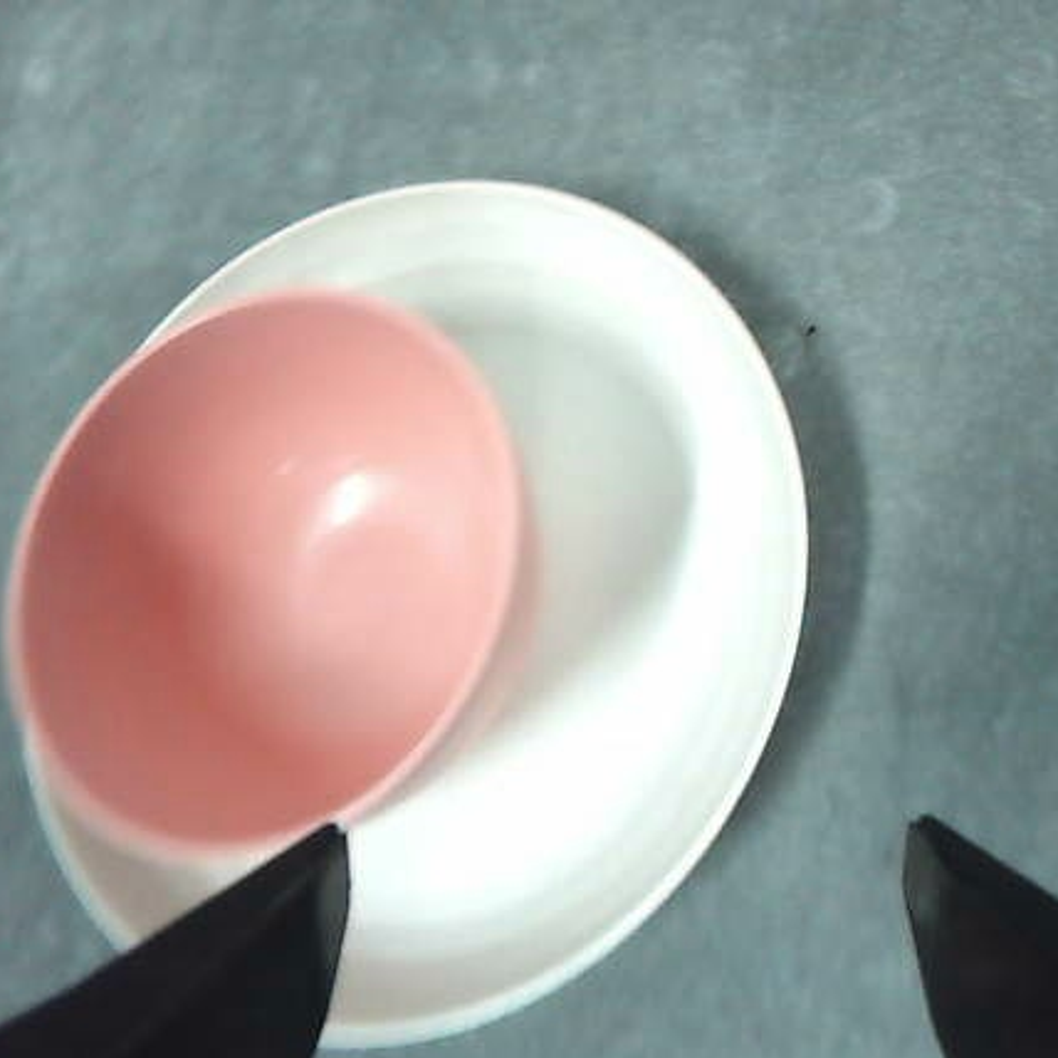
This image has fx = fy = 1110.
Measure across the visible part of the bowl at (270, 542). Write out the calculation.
True span ≈ 12.1 cm
Edge pixels: (216, 850), (309, 292)
Span in the image = √((309 − 216)² + (850 − 292)²) = 566 px
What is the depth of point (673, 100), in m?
0.304
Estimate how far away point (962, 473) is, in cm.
25.3
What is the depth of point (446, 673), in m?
0.269
